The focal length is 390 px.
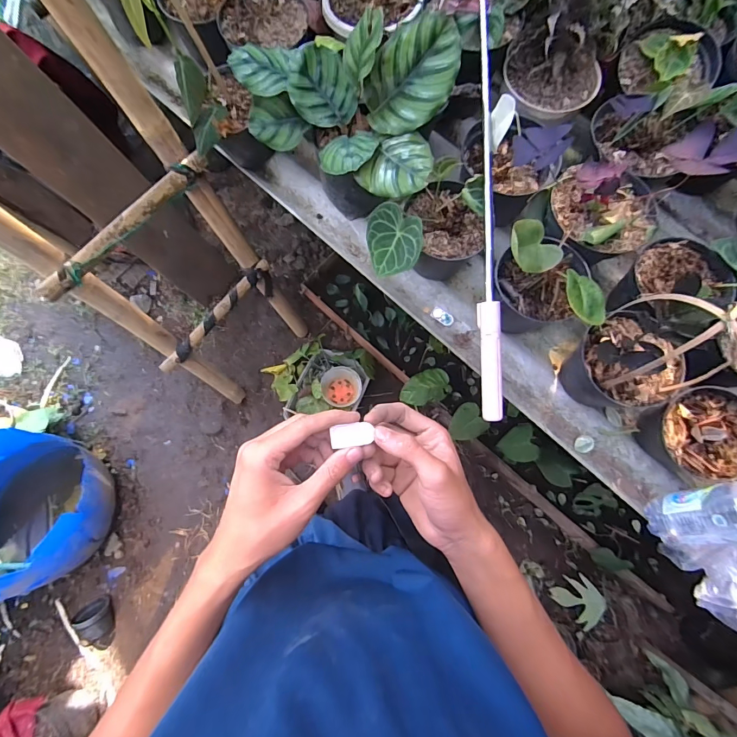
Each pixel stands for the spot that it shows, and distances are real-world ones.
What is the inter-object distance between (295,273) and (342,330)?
0.312 m

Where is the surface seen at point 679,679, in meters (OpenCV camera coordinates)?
(0.836, 0.841, 1.065)

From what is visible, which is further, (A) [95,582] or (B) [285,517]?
(A) [95,582]

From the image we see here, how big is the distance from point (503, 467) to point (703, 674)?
35.17 inches

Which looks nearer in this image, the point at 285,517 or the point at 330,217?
the point at 285,517

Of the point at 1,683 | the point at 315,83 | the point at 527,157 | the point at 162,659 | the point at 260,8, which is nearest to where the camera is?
the point at 162,659

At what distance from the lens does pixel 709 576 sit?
1.638ft

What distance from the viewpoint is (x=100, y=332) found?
1.594 metres

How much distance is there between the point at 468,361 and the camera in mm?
617

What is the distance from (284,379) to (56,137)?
91.6 cm

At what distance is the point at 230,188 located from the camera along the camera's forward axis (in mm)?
1574

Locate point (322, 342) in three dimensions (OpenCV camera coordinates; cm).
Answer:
(-18.2, -10.1, 149.3)

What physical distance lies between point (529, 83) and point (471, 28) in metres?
0.121

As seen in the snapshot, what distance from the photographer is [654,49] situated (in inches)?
24.03

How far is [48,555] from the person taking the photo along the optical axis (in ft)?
3.693

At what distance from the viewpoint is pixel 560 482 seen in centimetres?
130.0

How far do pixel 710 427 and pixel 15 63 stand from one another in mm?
1420

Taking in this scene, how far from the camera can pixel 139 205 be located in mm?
771

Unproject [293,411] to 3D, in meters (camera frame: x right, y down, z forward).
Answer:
(-0.270, 0.153, 1.370)

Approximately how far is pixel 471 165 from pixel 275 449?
1.824 feet

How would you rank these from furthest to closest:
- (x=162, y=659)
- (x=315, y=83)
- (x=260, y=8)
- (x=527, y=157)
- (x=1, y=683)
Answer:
(x=1, y=683), (x=260, y=8), (x=315, y=83), (x=527, y=157), (x=162, y=659)

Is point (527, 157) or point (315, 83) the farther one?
point (315, 83)

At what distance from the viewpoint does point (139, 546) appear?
1.381 meters
